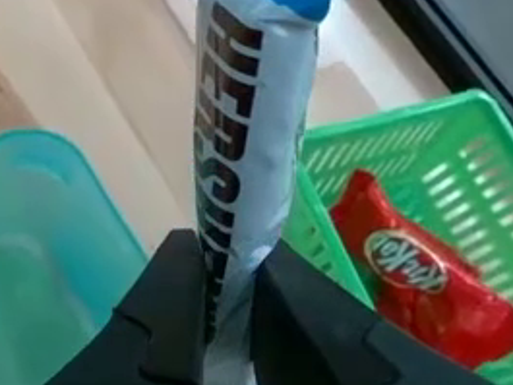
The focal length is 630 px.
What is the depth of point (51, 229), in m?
0.233
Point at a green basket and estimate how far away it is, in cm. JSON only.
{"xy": [444, 151], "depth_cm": 28.9}
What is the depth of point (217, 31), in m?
0.081
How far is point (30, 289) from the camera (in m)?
0.233
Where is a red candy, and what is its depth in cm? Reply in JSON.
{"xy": [434, 300], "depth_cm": 23.2}
